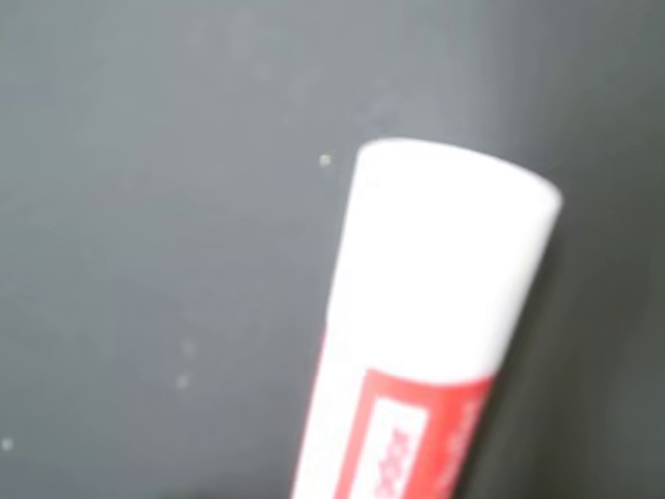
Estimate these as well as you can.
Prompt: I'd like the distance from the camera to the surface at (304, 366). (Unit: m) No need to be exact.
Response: Around 0.09 meters.

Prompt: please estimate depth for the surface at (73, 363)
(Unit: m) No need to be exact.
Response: I'd say 0.09 meters.

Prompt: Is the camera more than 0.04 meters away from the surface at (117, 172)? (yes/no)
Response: yes

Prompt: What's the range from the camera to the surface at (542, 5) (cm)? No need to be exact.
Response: Depth: 6 centimeters.

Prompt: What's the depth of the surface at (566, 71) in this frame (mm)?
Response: About 64 millimeters from the camera.

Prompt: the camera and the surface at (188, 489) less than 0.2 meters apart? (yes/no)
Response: yes

